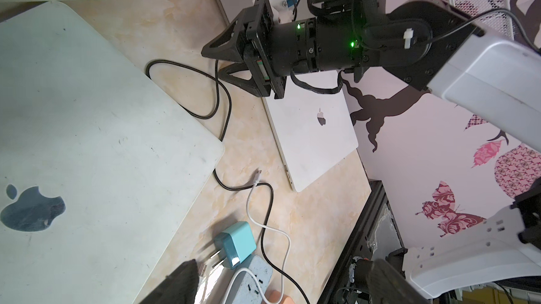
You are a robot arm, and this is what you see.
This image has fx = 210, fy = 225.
What 3D move, in the hand's own frame, puts the fingertips on the grey power strip near (x=245, y=299) in centimetres? Digits only. Use signs: + is right and up and forward.
-4.4, -18.2, 9.6
How far ahead of the fingertips is the teal charger near (x=234, y=241), measured along the gripper's pointing direction in centimetres? Digits only.
13.1
Compute the lateral displacement of the teal charger near (x=234, y=241) from the center of the fingertips. Use centimetres. Digits only. Count right as positive.
-5.8
